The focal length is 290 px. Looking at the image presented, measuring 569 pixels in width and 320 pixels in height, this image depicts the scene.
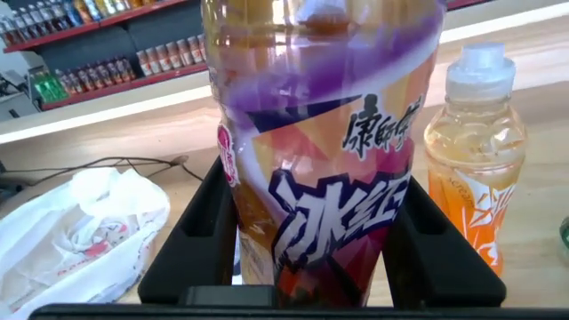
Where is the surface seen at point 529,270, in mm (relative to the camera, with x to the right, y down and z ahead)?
(243, 113, 285)

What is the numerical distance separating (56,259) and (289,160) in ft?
1.936

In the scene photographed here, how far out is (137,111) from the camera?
559 mm

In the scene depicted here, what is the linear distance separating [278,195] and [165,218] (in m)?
0.418

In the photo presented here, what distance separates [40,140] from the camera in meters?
0.743

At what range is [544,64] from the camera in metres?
0.522

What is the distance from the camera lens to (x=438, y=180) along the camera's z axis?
0.215 metres

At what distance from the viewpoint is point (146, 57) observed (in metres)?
1.925

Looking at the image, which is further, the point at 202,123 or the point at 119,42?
the point at 119,42

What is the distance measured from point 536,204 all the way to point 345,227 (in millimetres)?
396

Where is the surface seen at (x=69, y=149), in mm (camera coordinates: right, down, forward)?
(-563, -20, 754)

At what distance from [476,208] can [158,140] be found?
2.255 feet

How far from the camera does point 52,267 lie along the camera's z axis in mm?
467

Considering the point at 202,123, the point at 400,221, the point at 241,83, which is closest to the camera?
the point at 241,83

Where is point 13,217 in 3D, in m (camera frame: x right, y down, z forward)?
(-0.443, 0.099, 0.470)

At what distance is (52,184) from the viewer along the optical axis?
75.8 centimetres

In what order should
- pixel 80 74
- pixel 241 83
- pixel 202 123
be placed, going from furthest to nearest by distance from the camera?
pixel 80 74, pixel 202 123, pixel 241 83

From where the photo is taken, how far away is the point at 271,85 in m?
0.058

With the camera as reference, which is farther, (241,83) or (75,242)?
(75,242)

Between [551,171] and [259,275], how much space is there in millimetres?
463

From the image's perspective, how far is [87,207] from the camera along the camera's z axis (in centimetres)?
44.0

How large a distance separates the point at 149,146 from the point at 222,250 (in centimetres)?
72.8

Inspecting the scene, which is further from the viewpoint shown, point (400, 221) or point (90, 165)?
point (90, 165)
